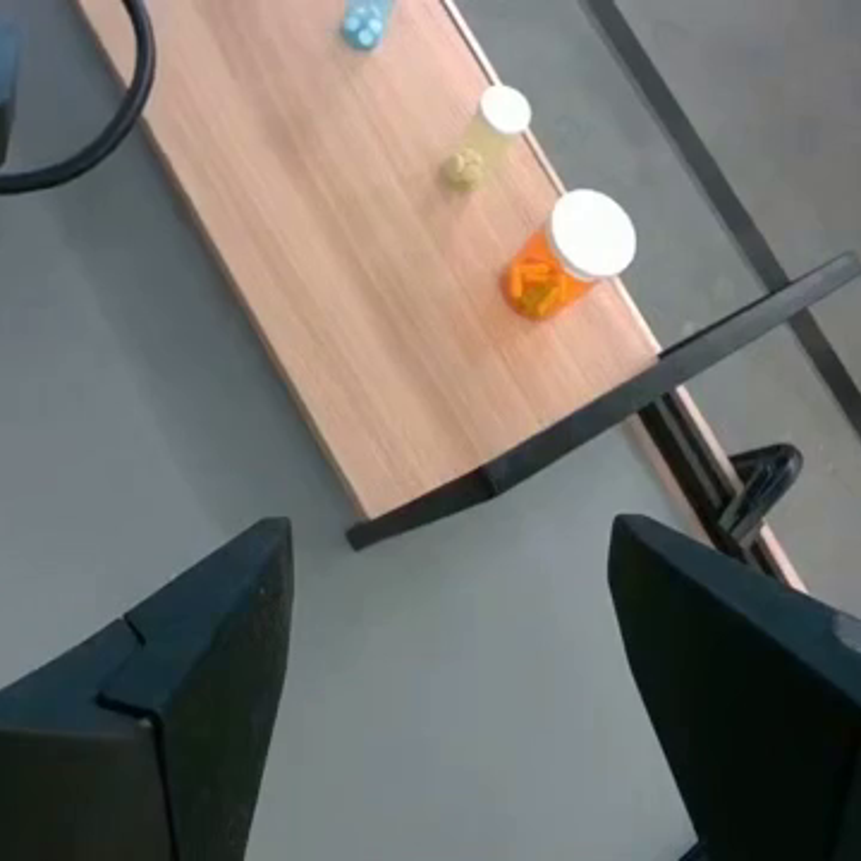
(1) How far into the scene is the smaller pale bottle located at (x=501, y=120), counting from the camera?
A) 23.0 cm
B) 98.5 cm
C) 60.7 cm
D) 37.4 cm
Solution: D)
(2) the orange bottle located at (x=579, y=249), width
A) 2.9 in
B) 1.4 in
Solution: B)
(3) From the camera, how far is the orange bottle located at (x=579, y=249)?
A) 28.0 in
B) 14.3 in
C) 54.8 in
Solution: B)
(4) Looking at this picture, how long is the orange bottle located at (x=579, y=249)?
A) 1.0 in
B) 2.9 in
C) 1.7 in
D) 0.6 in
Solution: B)
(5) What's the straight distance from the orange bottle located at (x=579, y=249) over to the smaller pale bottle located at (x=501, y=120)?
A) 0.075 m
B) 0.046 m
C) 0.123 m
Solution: A)
